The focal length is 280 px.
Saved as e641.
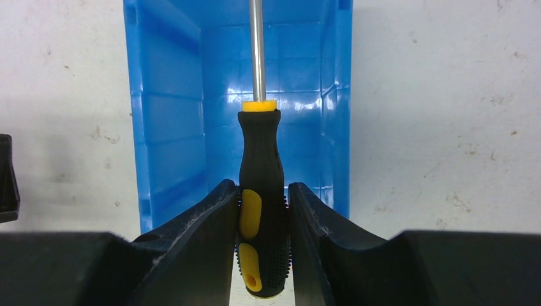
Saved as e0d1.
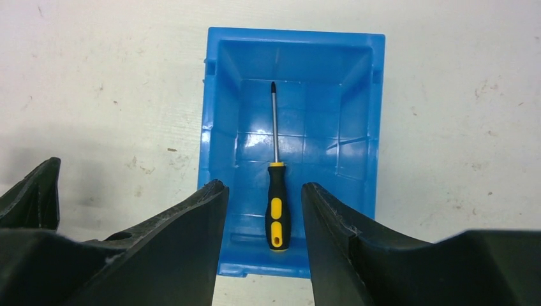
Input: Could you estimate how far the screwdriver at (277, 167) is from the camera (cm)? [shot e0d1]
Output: Around 33.0 centimeters.
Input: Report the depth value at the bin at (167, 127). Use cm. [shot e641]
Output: Around 22.9 centimeters.
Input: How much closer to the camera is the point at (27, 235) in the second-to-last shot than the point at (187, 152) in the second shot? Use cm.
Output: 31.7 centimeters.
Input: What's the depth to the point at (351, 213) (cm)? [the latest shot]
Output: Around 9.5 centimeters.
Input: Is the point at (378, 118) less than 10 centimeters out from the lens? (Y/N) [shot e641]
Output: N.
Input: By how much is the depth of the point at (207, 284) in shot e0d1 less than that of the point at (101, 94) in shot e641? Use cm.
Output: 21.0 centimeters.
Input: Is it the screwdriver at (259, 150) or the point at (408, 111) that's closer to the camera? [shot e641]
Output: The screwdriver at (259, 150).
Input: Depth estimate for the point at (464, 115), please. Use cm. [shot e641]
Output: Around 27.1 centimeters.
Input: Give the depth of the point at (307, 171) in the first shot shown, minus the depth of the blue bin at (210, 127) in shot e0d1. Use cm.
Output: 5.9 centimeters.
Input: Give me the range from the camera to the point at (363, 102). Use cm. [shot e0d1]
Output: Around 24.9 centimeters.
